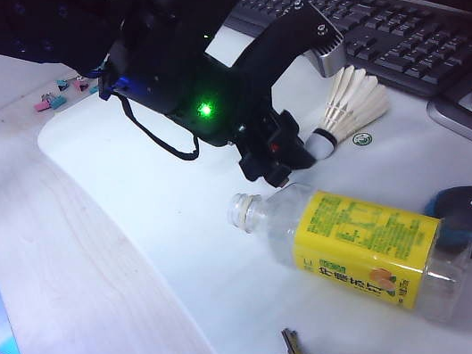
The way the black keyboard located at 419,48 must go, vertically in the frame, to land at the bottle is down.
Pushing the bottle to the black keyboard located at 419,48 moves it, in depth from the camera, farther
